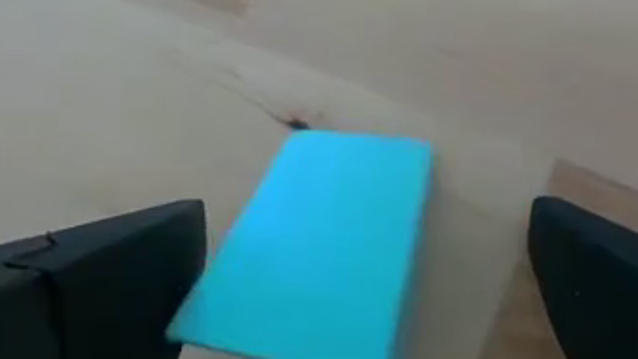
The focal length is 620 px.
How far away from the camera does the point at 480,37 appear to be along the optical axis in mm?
127

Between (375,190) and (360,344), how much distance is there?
1.27 inches

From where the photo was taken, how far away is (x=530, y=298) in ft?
0.371

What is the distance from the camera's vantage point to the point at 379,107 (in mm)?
128

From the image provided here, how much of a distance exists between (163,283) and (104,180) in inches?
2.19

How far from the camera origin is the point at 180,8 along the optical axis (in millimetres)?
144

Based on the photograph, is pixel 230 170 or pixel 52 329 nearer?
pixel 52 329

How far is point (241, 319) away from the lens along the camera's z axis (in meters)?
0.093

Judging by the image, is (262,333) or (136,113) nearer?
(262,333)

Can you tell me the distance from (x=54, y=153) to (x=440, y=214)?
87 mm

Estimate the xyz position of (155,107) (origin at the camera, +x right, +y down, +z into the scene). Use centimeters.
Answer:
(-3.7, -1.6, 13.8)

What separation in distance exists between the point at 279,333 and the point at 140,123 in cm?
6.8

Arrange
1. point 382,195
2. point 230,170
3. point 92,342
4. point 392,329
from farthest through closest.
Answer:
point 230,170 → point 382,195 → point 392,329 → point 92,342

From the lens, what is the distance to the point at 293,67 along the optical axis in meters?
0.134

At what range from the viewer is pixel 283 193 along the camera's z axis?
11.3cm

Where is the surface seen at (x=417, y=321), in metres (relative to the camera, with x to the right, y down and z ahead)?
(0.018, 0.026, 0.116)

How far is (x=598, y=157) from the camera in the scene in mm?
117

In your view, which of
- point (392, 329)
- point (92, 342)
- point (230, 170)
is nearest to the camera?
point (92, 342)

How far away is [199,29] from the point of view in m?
0.141

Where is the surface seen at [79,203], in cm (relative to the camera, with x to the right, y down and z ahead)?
(-5.3, 0.5, 13.6)

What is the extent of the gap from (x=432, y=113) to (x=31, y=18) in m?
0.103

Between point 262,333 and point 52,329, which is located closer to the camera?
point 52,329

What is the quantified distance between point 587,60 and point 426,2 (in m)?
0.035
